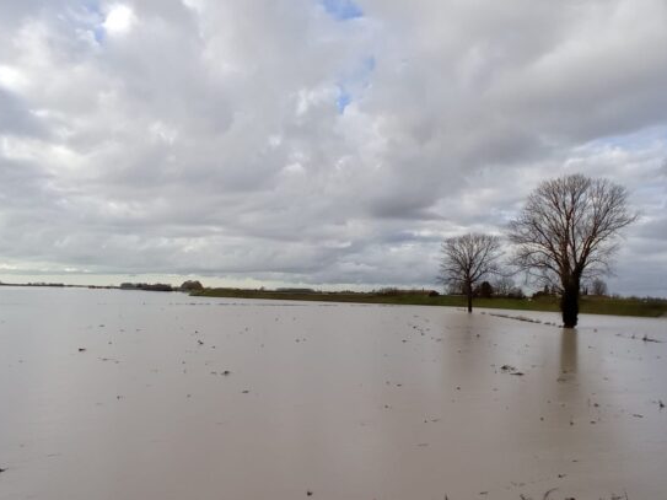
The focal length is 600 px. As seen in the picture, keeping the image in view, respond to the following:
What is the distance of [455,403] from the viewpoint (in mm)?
10996

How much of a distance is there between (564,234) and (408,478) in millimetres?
32423

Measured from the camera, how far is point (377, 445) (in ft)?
26.3

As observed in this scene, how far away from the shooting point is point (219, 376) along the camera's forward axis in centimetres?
1375

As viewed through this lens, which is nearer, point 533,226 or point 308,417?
point 308,417

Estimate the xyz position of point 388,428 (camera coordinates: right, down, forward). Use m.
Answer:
(0.83, 2.68, 9.00)

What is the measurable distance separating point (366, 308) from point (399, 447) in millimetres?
58874

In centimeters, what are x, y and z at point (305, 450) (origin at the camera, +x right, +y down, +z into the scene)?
(-36, 260, 780)

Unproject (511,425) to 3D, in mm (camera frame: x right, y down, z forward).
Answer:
(2779, 2743, 9252)

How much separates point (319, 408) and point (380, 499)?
171 inches

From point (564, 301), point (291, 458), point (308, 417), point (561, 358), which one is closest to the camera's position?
point (291, 458)

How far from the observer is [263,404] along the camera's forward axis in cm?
1067

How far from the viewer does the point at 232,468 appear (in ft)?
22.9

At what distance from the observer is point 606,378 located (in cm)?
1464

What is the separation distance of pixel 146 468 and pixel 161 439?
130 cm

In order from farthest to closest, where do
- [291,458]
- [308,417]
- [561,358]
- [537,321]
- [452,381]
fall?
1. [537,321]
2. [561,358]
3. [452,381]
4. [308,417]
5. [291,458]

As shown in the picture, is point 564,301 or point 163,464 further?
point 564,301

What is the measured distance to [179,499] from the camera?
6.03 m

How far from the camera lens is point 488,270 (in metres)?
66.5

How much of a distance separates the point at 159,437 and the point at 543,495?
199 inches

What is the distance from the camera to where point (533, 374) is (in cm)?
1522

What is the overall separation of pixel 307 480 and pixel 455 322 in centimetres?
3427
